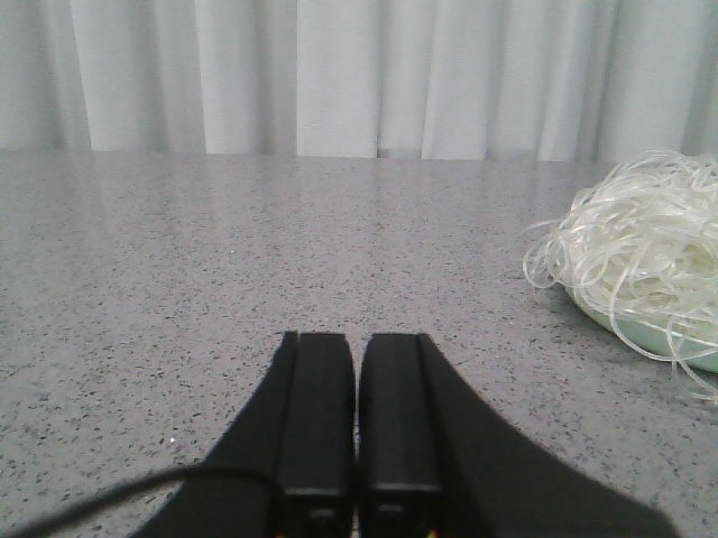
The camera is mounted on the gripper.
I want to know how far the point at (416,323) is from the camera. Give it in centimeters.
31.6 cm or so.
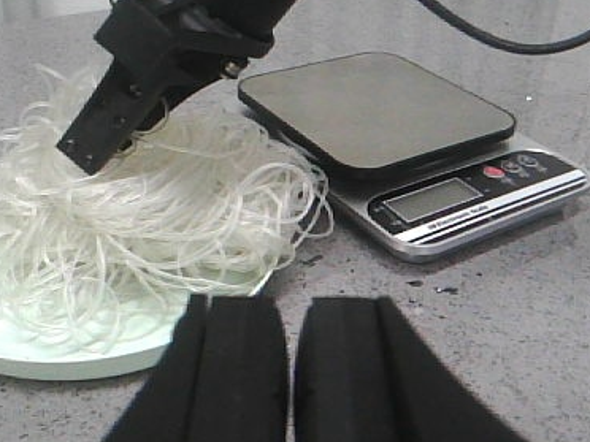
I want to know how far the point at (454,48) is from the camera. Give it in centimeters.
68.7 cm or so.
